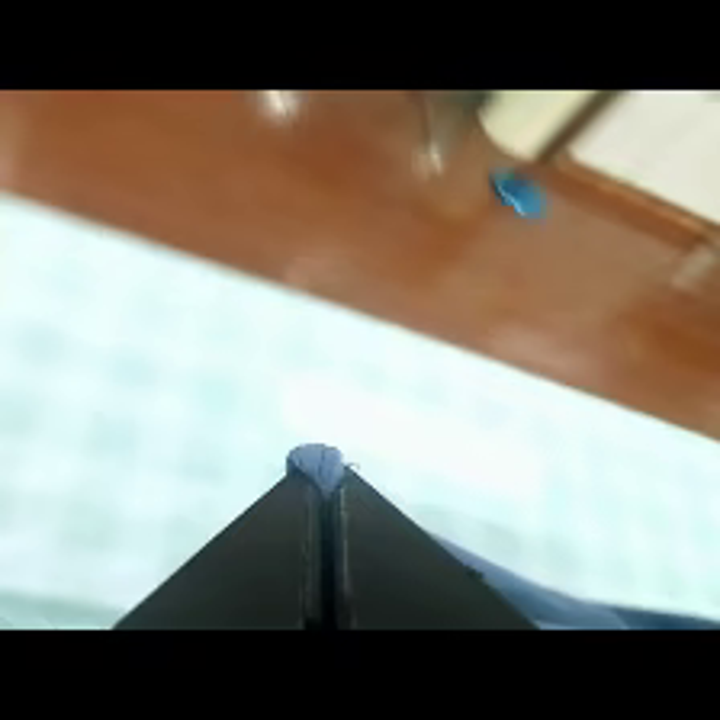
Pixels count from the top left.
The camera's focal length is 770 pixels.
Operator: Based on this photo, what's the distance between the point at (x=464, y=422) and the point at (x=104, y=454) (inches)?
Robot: About 15.0in apart.
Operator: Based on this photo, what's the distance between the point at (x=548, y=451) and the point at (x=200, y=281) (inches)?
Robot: About 16.4in apart.
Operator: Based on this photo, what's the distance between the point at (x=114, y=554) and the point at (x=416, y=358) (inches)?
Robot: About 15.7in apart.
